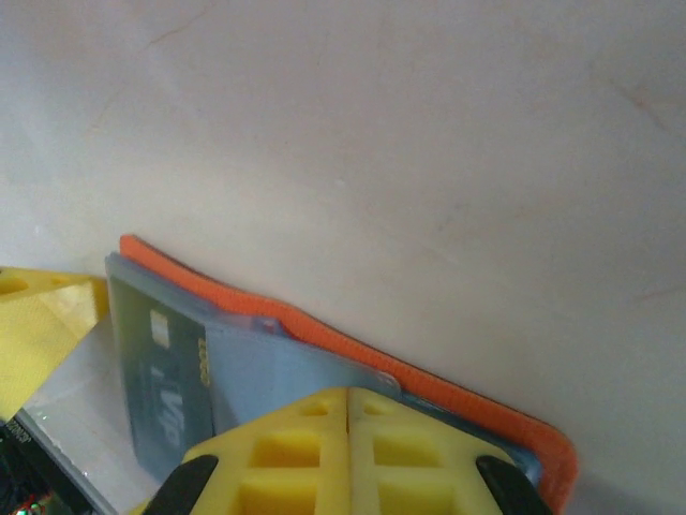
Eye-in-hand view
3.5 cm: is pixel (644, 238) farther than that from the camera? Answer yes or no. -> Yes
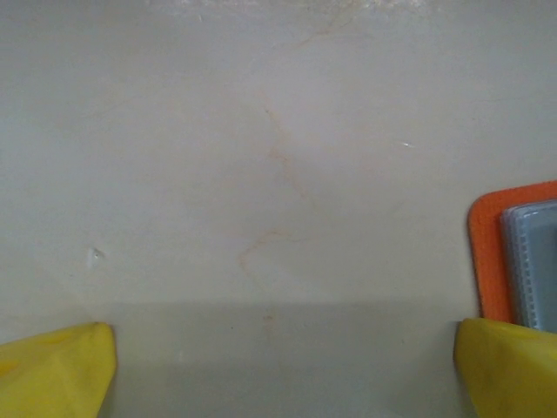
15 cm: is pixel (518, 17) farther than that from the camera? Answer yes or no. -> No
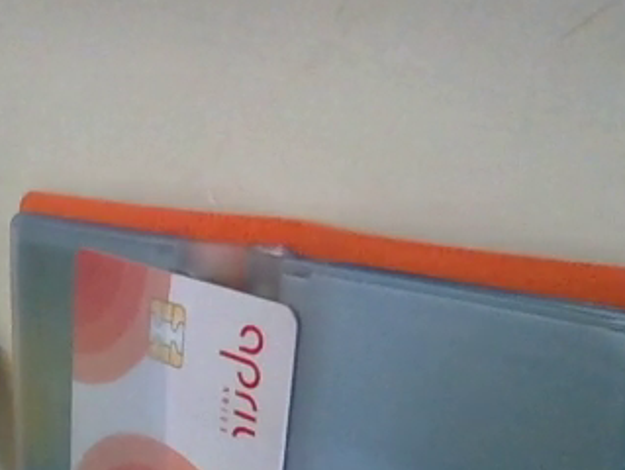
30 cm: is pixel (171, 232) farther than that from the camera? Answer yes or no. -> No
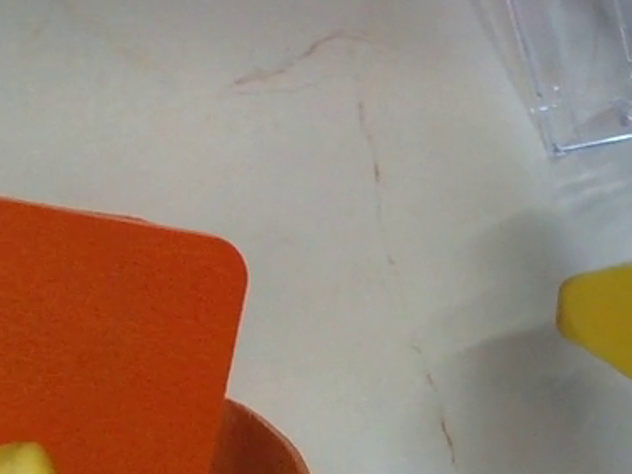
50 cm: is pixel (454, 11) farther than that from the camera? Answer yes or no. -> No
